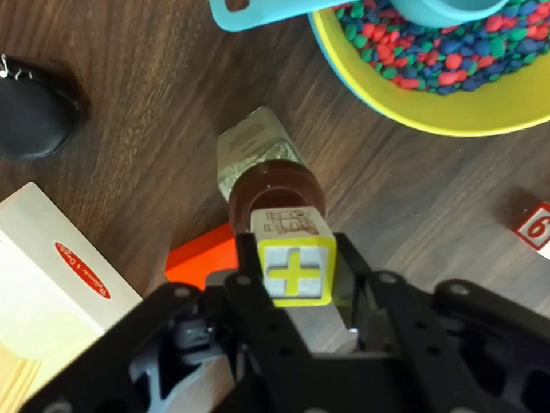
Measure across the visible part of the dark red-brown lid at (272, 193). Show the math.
Actual size ≈ 4.2 cm
Opposite edges: (228, 203), (318, 183)
Size in pixels = √((318 − 228)² + (203 − 183)²) = 92 px
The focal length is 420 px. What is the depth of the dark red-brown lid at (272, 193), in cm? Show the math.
Depth = focal length × actual size ÷ size in pixels = 420 × 4.2 ÷ 92 = 19.2 cm
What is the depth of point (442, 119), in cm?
21.1
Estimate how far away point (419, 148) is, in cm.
28.8
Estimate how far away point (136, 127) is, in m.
0.28
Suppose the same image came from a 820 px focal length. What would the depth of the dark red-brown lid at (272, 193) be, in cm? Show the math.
Depth = focal length × actual size ÷ size in pixels = 820 × 4.2 ÷ 92 = 37.4 cm
